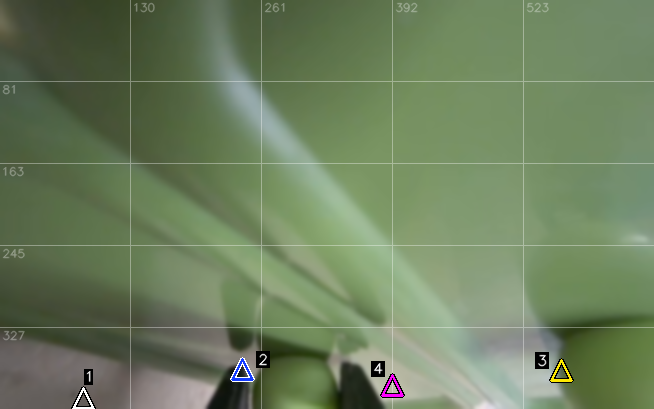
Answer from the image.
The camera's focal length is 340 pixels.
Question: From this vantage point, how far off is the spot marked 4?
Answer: 12.9 centimeters

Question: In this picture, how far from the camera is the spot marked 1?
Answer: 8.1 centimeters

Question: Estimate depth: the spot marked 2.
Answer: 8.9 centimeters

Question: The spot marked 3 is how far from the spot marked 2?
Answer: 7.1 centimeters

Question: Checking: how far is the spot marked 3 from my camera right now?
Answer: 7.3 centimeters

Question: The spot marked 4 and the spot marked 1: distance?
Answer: 9.8 centimeters

